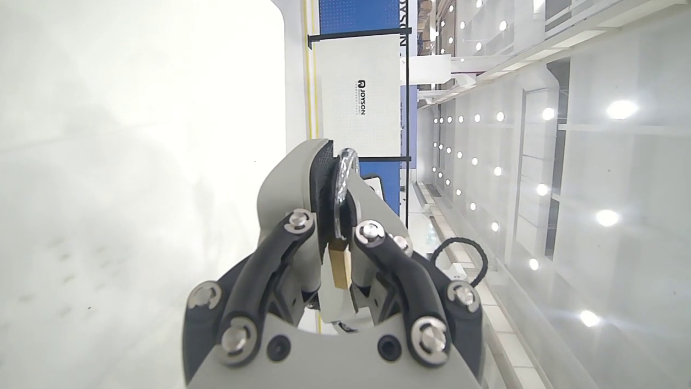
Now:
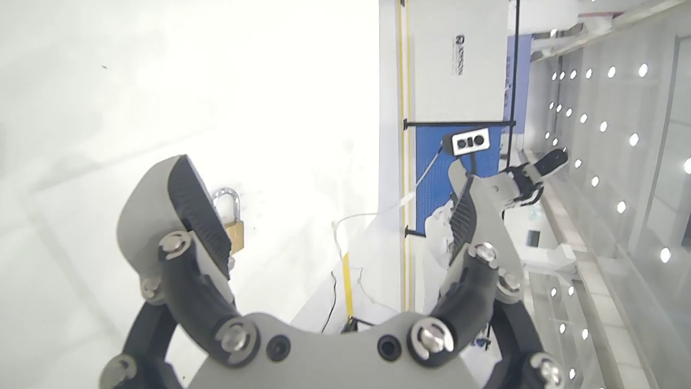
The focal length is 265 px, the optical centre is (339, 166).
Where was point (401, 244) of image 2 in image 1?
hidden
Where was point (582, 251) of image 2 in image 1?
[470, 267]
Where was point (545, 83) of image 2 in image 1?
[429, 125]
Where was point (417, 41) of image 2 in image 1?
[323, 81]
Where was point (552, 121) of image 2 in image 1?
[437, 157]
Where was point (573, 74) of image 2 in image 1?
[449, 119]
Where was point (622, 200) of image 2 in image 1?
[495, 221]
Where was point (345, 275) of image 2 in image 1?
hidden
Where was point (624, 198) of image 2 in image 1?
[496, 219]
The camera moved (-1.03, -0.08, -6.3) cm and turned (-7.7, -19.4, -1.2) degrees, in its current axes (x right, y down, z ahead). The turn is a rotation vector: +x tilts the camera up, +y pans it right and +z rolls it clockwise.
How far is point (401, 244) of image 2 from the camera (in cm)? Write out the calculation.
Same point in image 1: hidden, so can't triangulate
Estimated depth ≈ 371.9 cm
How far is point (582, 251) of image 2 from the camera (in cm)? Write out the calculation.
Same point in image 1: (470, 267)
Lens distortion: too large to triangulate
Estimated depth ≈ 472.0 cm
